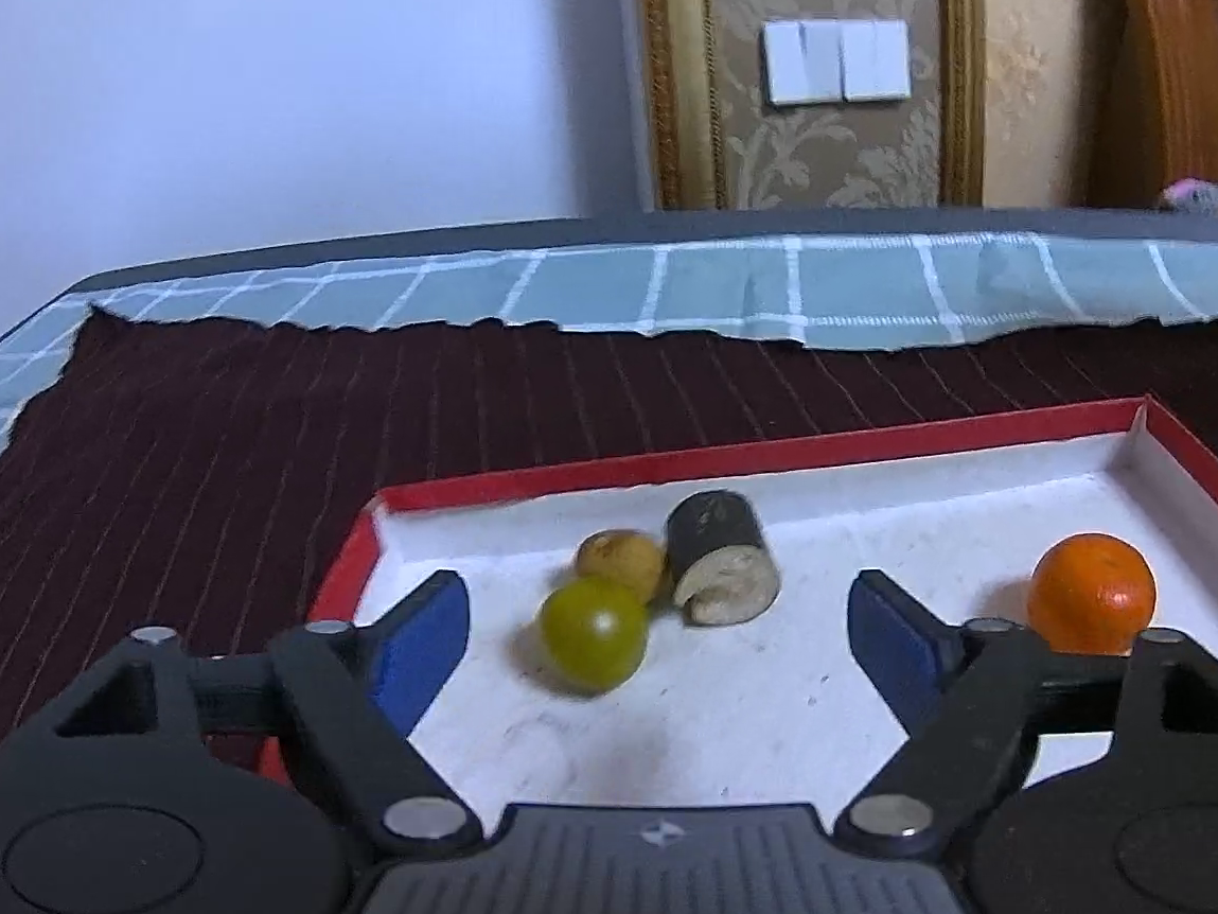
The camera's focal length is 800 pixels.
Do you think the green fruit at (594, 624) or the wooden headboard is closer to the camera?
The nearer one is the green fruit.

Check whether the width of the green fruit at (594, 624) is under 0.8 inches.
No

